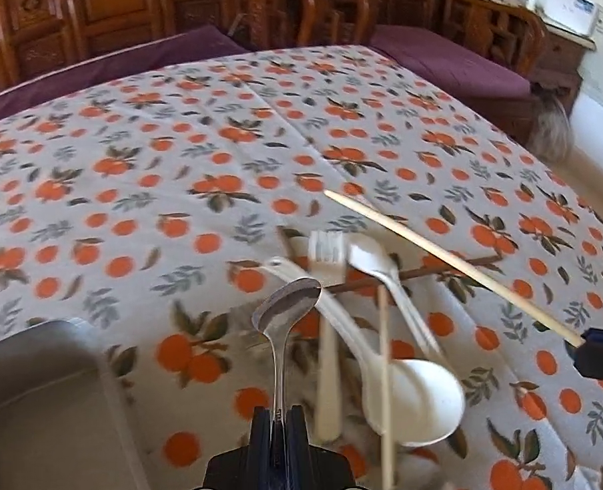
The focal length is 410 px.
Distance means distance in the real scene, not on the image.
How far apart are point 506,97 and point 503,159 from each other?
74.1 centimetres

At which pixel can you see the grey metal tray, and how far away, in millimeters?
(25,430), 188 millimeters

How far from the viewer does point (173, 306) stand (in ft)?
0.876

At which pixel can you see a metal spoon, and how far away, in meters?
(283, 323), 0.148 meters

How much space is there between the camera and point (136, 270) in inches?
11.35

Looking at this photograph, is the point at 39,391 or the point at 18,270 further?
the point at 18,270

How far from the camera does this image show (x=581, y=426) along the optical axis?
21.9 centimetres

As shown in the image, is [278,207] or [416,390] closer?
[416,390]

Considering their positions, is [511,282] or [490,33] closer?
[511,282]

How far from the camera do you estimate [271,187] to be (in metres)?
0.369

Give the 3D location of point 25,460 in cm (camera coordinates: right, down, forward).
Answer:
(-16.3, 11.9, 17.5)

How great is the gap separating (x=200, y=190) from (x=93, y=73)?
0.801m

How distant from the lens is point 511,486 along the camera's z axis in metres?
0.191

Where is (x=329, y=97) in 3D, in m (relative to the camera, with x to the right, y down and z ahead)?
(0.038, -0.198, 0.525)

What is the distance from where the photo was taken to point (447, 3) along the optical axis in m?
1.301

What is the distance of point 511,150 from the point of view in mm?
487

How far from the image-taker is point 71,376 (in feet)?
0.709

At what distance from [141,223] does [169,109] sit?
0.724 feet

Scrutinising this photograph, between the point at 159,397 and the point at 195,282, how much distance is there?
0.090 metres
